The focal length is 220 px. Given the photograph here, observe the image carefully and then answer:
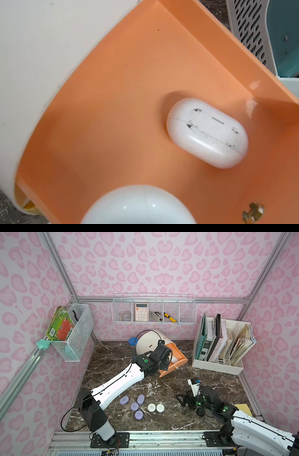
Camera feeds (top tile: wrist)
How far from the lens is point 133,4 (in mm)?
123

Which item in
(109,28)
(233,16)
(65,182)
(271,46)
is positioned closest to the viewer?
(109,28)

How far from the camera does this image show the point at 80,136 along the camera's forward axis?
0.538 ft

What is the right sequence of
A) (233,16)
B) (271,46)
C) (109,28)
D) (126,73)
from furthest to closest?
(233,16) > (271,46) > (126,73) > (109,28)

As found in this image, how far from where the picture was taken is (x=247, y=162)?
0.18m

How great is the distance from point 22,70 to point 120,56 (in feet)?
0.31

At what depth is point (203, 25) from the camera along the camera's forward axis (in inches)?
7.64

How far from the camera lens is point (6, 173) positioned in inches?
4.51

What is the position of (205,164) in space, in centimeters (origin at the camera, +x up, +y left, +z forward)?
(-4.0, -4.4, 17.7)

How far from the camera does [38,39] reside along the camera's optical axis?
0.359 feet

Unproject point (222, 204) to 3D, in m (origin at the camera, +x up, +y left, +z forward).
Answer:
(-0.068, -0.056, 0.169)

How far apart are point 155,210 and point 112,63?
0.444ft

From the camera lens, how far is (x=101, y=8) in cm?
11.9

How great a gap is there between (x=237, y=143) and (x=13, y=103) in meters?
0.15

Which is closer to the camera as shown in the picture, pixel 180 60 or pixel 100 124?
pixel 100 124

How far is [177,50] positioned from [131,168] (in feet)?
0.35

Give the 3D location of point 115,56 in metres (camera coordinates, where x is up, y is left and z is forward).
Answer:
(0.043, 0.030, 0.188)

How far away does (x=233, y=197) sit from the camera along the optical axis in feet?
0.56

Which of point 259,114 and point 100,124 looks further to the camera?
point 259,114

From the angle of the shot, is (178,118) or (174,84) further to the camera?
(174,84)

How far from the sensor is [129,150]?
169 millimetres

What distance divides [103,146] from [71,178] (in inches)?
1.25

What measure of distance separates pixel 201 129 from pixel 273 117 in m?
0.08
